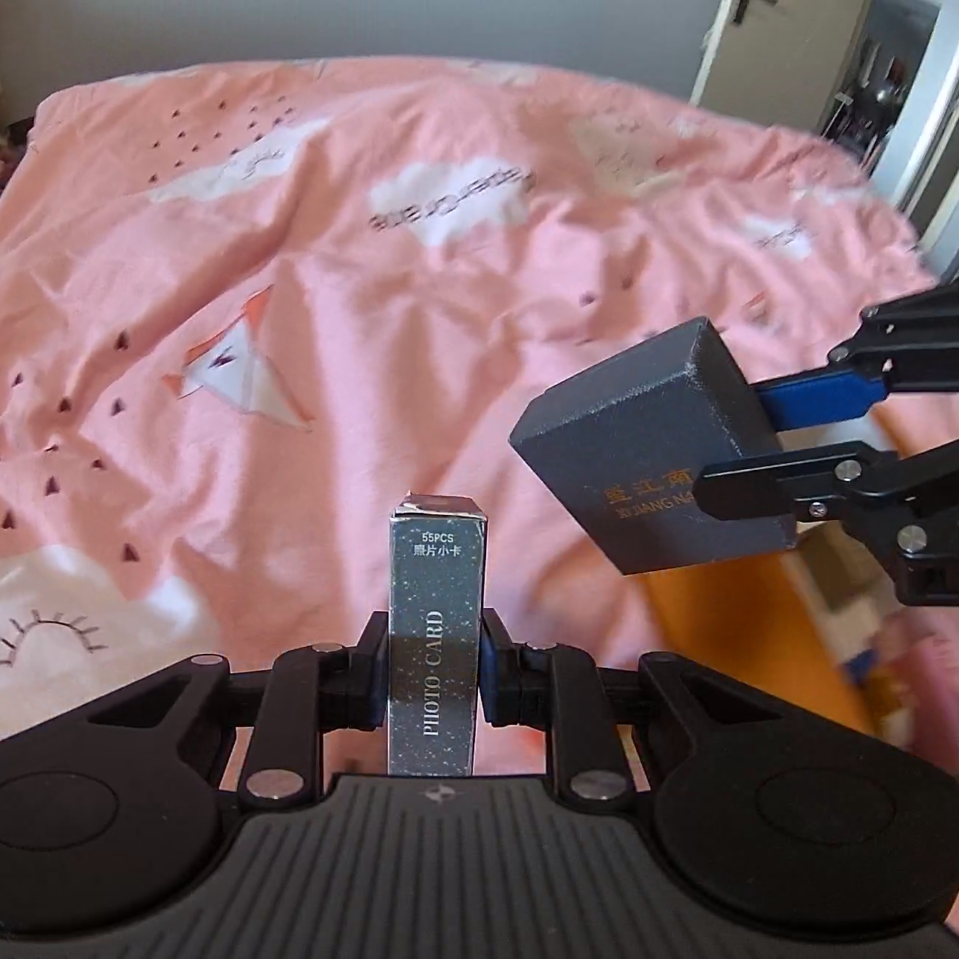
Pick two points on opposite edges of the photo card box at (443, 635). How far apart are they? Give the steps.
Actual span ≈ 2.3 cm
Endpoints: (389, 634), (479, 637)
Apparent span = sqrt((479 - 389)^2 + (637 - 634)^2) = 90 px
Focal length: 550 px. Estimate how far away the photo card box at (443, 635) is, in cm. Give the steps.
Depth = focal length * actual span / apparent span = 550 * 2.3 / 90 = 14.1 cm
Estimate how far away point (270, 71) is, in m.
0.666
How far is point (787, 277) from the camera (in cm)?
56.0
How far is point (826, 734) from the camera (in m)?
0.058
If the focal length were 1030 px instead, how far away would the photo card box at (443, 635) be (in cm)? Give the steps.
Depth = focal length * actual span / apparent span = 1030 * 2.3 / 90 = 26.3 cm
